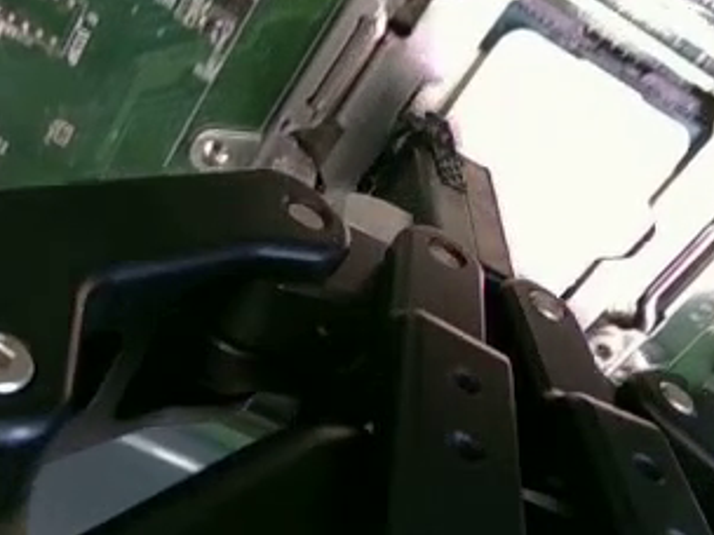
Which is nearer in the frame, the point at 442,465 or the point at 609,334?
the point at 442,465

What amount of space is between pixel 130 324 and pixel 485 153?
79mm

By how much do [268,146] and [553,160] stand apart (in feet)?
0.16

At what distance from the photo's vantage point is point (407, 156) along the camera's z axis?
0.493 feet

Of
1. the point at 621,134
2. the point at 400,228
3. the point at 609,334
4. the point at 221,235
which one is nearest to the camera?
the point at 221,235

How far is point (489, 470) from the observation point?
8.4cm

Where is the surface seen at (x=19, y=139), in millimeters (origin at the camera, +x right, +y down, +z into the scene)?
(-60, -23, 167)

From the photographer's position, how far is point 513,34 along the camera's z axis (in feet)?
0.48

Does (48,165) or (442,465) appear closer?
(442,465)

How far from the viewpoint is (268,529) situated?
76mm

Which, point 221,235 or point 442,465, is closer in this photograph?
point 442,465

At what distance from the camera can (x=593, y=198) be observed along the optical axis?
16.2cm

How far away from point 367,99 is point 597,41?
3.9 cm

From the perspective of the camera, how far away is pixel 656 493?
9.1cm

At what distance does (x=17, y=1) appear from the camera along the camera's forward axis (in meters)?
0.15

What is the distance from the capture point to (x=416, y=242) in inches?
4.76

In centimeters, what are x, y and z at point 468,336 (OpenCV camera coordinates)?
(1.2, 0.8, 10.4)

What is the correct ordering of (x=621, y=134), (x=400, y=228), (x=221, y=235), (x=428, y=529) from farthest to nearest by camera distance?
(x=621, y=134), (x=400, y=228), (x=221, y=235), (x=428, y=529)

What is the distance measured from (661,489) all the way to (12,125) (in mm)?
126

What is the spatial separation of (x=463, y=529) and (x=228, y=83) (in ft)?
0.34

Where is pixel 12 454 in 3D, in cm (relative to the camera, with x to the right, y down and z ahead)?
(-2.6, 1.4, 7.2)

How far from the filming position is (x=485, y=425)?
0.09m

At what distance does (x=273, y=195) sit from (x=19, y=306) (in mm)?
42
